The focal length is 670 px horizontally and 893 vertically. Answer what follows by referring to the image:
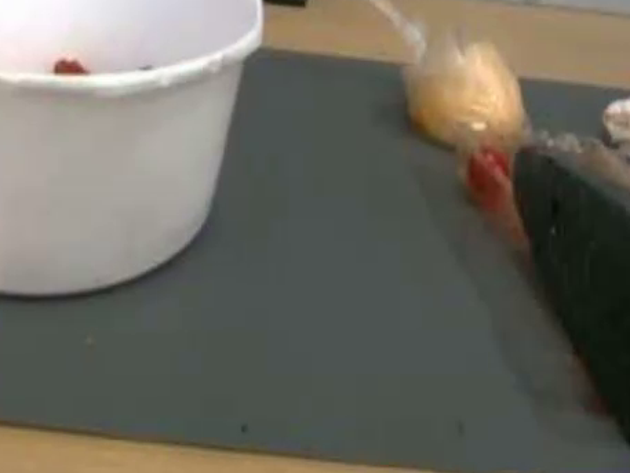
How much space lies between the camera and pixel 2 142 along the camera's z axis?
264 mm

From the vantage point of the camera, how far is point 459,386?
12.79 inches

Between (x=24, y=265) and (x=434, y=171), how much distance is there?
285 millimetres

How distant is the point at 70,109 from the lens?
264 mm

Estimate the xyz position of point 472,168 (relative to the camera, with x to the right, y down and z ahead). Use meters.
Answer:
(0.098, -0.033, 0.448)

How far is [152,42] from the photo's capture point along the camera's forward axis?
43.7 centimetres

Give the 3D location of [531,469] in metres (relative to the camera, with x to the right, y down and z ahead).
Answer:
(0.087, 0.071, 0.299)

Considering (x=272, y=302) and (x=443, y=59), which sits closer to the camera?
(x=272, y=302)

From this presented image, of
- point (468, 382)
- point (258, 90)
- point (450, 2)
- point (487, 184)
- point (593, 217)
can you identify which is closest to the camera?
point (593, 217)

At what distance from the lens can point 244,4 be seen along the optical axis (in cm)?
37.6

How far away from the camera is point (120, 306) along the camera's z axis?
1.044 ft

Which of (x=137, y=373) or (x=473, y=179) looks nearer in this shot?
(x=137, y=373)

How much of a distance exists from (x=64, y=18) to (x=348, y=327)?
0.850 ft

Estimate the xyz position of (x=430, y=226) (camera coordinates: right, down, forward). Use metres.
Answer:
(0.068, -0.005, 0.425)

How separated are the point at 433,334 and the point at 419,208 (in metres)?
0.100

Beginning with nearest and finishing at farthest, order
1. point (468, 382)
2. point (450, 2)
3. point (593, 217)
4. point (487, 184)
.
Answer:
point (593, 217) → point (468, 382) → point (487, 184) → point (450, 2)

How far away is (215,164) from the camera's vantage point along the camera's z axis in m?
0.352

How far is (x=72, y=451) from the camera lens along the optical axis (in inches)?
10.21

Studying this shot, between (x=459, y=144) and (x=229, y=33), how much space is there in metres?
0.195

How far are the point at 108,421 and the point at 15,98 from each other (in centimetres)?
10.6

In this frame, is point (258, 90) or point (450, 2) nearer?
point (258, 90)

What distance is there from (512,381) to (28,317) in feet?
0.744

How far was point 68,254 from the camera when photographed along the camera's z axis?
0.989 feet
